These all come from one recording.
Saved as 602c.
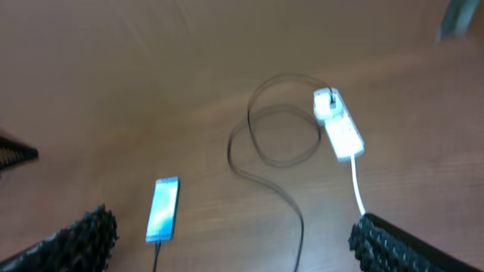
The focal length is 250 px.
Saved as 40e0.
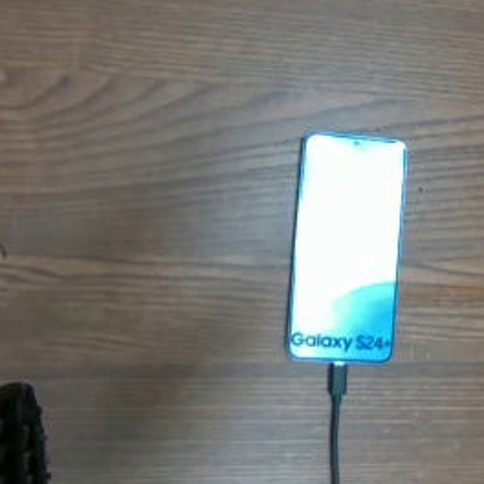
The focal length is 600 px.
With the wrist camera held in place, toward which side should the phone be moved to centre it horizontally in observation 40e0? left
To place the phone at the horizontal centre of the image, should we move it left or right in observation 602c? right
